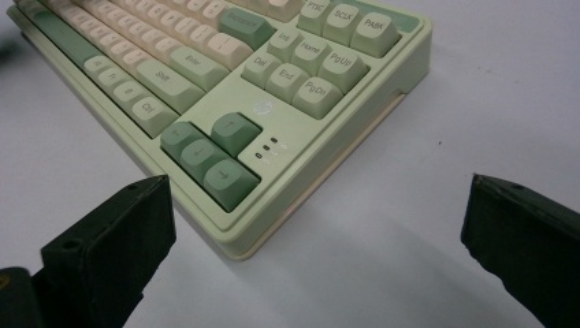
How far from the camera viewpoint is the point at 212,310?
0.398 ft

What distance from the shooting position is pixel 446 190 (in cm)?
13.2

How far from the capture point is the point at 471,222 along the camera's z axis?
0.082 m

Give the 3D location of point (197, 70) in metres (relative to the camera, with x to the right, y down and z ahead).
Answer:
(-0.050, -0.051, 0.163)

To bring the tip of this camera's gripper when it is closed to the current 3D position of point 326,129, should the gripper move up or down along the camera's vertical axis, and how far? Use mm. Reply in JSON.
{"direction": "up", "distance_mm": 22}

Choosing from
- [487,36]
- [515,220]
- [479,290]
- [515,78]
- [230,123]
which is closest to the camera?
[515,220]

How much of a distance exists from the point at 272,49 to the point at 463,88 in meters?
0.107

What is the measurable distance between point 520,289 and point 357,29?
0.125m

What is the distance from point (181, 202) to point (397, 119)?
0.117 meters

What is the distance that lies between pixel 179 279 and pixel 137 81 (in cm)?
12.0

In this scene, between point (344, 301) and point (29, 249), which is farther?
point (29, 249)

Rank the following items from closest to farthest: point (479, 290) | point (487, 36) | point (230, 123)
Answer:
point (479, 290) < point (230, 123) < point (487, 36)

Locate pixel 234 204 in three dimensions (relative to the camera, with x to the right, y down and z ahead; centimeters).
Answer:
(-2.2, 1.7, 12.1)

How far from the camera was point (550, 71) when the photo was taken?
6.27 inches

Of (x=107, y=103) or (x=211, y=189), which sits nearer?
(x=211, y=189)

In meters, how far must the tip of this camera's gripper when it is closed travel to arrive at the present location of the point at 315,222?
0.030

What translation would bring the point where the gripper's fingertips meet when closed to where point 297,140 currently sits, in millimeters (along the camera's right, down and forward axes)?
(-5, -17, 19)

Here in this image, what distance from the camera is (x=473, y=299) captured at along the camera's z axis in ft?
0.351

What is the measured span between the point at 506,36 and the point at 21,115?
0.340 m

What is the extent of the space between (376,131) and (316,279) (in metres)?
0.081

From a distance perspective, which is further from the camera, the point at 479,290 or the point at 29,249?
the point at 29,249

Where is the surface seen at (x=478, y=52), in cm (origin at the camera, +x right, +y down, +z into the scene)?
(11.3, -6.6, 17.6)

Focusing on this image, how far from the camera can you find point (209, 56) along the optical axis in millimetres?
174

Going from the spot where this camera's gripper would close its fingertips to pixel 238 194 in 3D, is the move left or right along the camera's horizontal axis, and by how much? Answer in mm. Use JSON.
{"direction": "left", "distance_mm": 29}

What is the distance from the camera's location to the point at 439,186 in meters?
0.134

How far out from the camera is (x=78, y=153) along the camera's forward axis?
18.7 cm

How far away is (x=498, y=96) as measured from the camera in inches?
6.14
